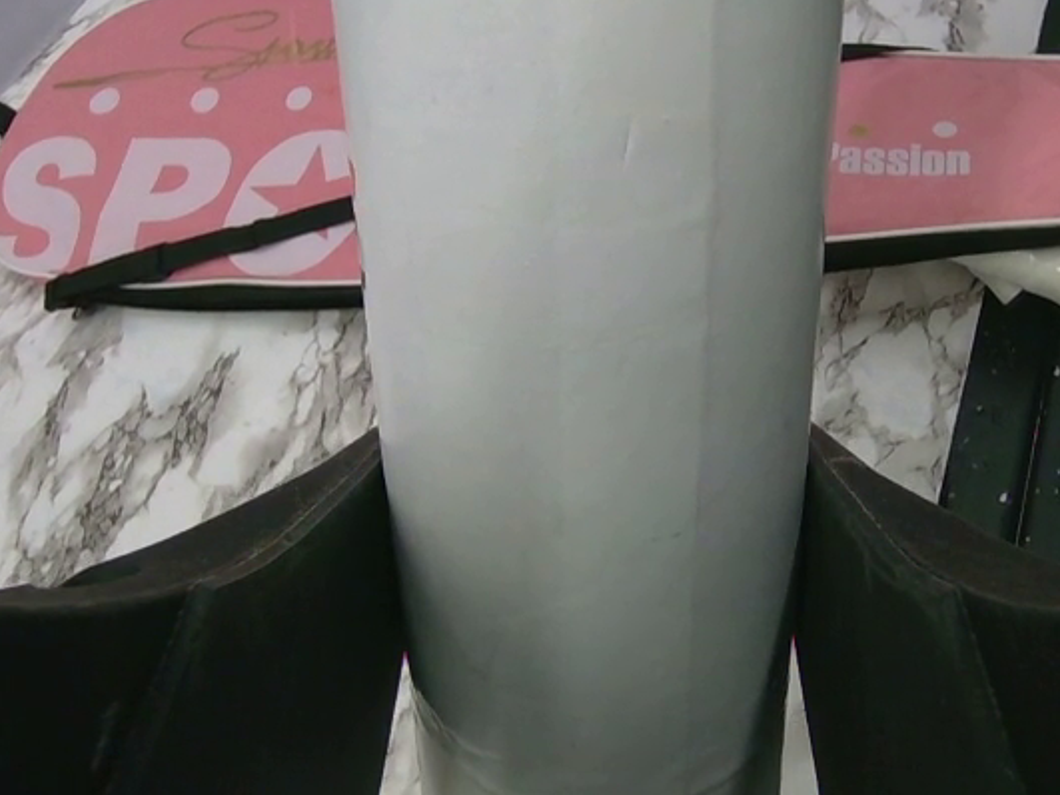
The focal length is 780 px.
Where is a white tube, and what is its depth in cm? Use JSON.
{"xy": [593, 244], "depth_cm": 8.0}
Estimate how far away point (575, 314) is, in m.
0.082
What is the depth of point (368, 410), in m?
0.410
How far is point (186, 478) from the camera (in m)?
0.407
